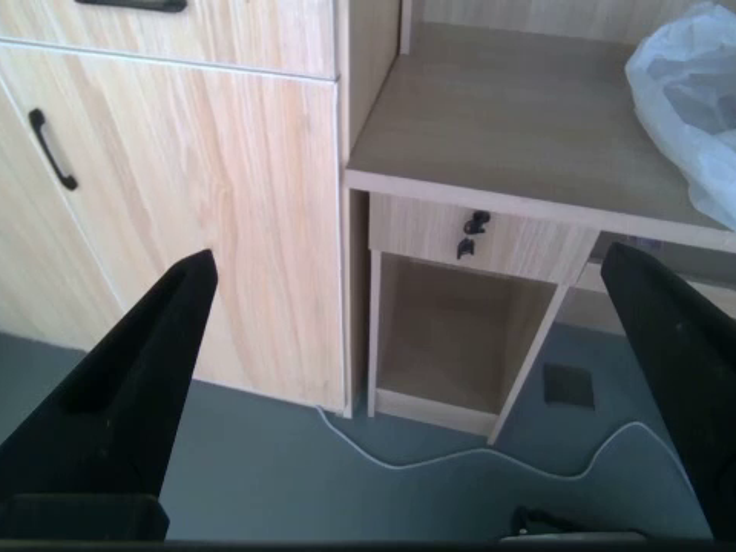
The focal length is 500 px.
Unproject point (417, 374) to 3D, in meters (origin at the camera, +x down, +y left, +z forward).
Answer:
(0.211, -0.104, 1.062)

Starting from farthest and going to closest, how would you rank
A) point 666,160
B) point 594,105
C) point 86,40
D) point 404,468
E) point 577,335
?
point 577,335 → point 404,468 → point 594,105 → point 666,160 → point 86,40

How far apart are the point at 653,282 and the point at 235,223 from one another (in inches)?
25.93

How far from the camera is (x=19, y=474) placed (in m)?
0.070

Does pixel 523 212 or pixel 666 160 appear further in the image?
pixel 666 160

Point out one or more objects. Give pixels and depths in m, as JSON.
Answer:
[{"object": "bag", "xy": [729, 108], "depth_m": 0.663}, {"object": "small keyed drawer", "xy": [476, 230], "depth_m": 0.640}, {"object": "black handle", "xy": [39, 120], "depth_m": 0.639}]

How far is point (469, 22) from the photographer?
0.877 m

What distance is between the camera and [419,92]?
29.11 inches

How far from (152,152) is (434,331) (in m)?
0.703

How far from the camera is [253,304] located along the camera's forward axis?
84.1 cm

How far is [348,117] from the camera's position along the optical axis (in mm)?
592

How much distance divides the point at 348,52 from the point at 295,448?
81.3 centimetres

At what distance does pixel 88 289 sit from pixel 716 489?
1.007 m

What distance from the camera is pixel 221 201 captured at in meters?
0.691

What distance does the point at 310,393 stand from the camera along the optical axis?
101.4 centimetres

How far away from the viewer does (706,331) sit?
0.312 ft

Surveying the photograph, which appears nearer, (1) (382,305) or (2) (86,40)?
(2) (86,40)

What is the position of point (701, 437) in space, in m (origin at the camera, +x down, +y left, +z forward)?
(0.030, -0.061, 0.093)
